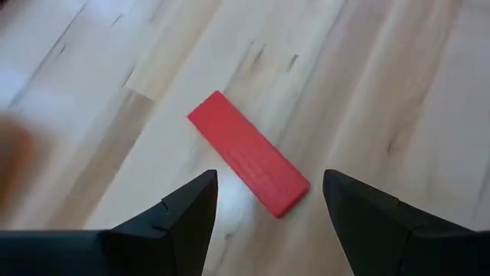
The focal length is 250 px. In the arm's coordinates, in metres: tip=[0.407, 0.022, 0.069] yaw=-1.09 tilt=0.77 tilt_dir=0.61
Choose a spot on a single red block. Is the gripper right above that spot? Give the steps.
Single red block: pixel (246, 162)
Spot straight below the gripper: (273, 200)
Offset right in the image: about -0.016 m
Offset up in the image: about 0.024 m
Image right, in the arm's axes = (cos(yaw), sin(yaw)) = (cos(-1.09), sin(-1.09)) = (0.462, -0.887)
Image up, in the arm's axes = (-sin(yaw), cos(yaw)) = (0.887, 0.462)
Move = offset right * image right + offset up * image up = -0.016 * (0.462, -0.887) + 0.024 * (0.887, 0.462) = (0.014, 0.025) m
New position = tip + move = (0.407, 0.022) + (0.014, 0.025) = (0.421, 0.047) m
Distance to move = sqrt(0.014^2 + 0.025^2) = 0.029 m
Lined up (within 0.02 m)? 0.029 >= 0.02, so no
